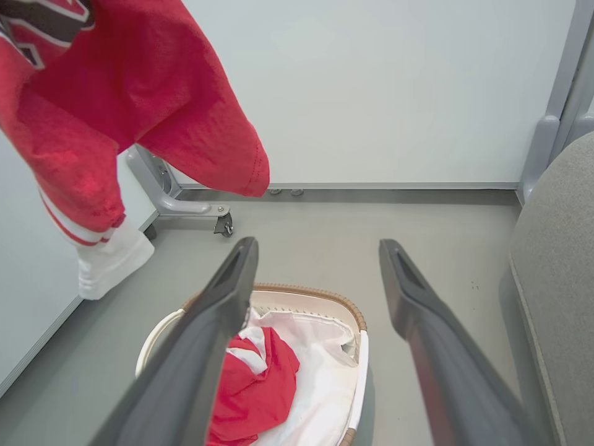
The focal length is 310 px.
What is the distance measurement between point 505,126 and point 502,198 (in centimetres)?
21.6

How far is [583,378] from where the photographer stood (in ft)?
0.881

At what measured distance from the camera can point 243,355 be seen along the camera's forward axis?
1.369ft

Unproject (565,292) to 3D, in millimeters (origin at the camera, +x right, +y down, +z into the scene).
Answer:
(288, 74, 310)

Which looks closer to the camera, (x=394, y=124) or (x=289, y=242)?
(x=394, y=124)

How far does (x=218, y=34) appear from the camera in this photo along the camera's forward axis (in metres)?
0.630

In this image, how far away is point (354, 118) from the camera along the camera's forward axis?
2.207ft

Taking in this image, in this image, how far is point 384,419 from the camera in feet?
1.455

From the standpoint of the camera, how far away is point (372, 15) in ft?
1.776

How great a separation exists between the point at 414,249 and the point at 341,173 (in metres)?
0.260

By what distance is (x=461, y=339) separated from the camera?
68 mm

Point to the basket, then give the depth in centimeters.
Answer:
[307,292], 46.2 centimeters

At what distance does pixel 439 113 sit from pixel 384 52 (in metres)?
0.166

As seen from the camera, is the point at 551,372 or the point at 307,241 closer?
the point at 551,372

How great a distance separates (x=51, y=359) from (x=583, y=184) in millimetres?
957

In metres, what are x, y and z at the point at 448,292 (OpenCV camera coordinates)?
(0.293, 0.134, 0.578)

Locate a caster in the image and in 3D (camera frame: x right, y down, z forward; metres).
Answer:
(224, 225), at (-0.190, 0.006, 0.806)

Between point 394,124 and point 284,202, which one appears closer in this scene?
point 394,124

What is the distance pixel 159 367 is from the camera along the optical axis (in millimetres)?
63

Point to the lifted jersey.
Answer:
(96, 93)
